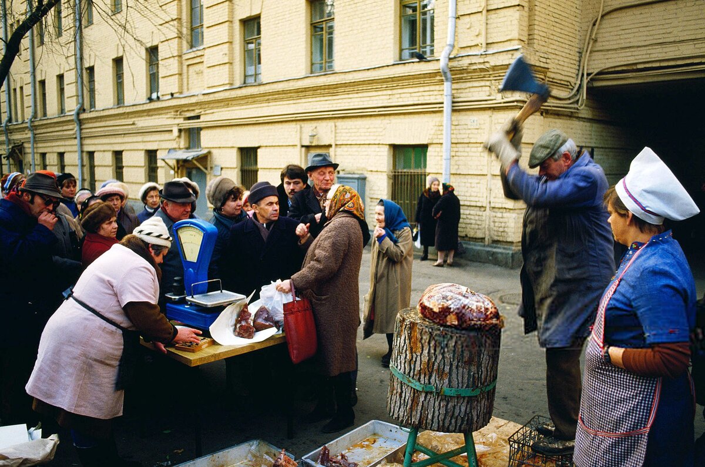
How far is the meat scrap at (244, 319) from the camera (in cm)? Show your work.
Endpoints: (246, 303), (241, 337)
True size ≈ 24.1 cm
Size in pixels = √((246 - 241)² + (337 - 303)²) = 34 px
Focal length ≈ 550 px
Depth = focal length × true size / size in pixels = 550 × 24.1 / 34 = 389.9 cm
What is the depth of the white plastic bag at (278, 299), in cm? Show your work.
Endpoints: (259, 292), (283, 323)
True size ≈ 27.7 cm
Size in pixels = √((283 - 259)² + (323 - 292)²) = 39 px
Depth = focal length × true size / size in pixels = 550 × 27.7 / 39 = 390.6 cm
